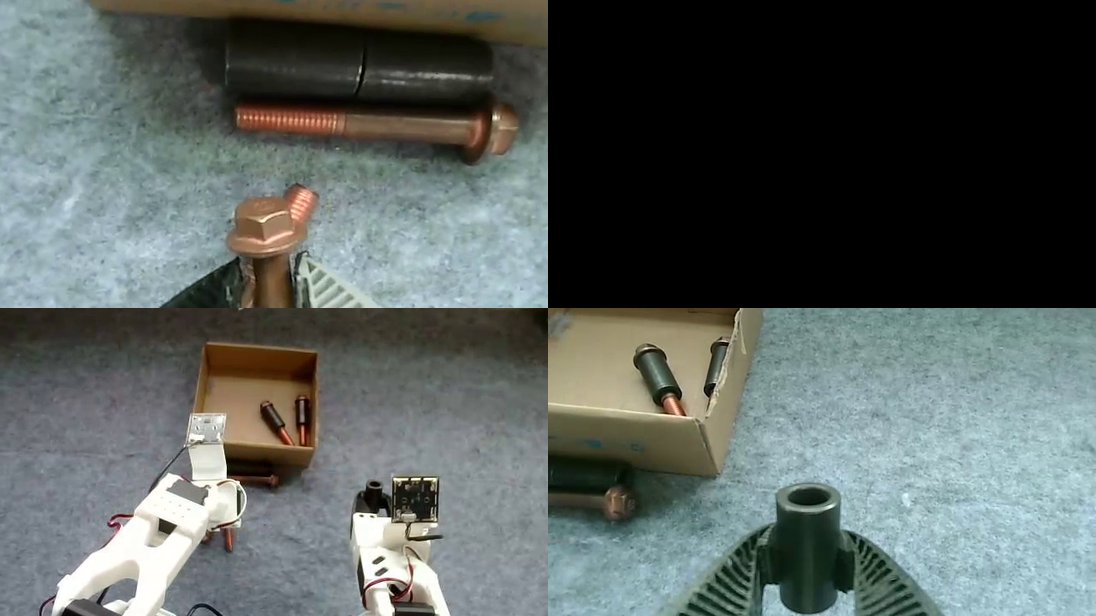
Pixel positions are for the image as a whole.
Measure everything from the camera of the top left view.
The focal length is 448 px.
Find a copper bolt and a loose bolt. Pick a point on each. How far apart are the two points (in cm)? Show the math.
Copper bolt: pixel (274, 307), depth ≈ 12.1 cm
Loose bolt: pixel (376, 126), depth ≈ 12.2 cm
Offset across the image ≈ 5.6 cm
Depth offset = 12.2 − 12.1 = 0.1 cm
Straight-line distance = √(offset across the image² + depth offset²) = √(5.6² + 0.1²) = 5.6 cm
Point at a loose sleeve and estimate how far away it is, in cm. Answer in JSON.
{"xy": [356, 63], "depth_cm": 11.2}
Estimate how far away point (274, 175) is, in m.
0.130
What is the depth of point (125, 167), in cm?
12.5
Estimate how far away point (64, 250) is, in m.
0.127
